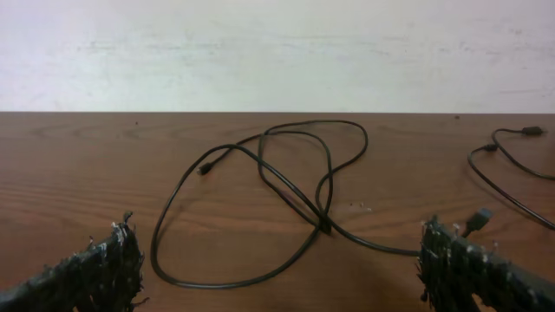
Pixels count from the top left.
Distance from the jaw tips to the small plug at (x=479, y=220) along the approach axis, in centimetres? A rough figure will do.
Approx. 18 cm.
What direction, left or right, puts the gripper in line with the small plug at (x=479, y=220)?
My answer: right.
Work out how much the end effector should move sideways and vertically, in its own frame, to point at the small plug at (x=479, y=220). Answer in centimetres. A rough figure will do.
Move 23 cm to the right and 12 cm down.
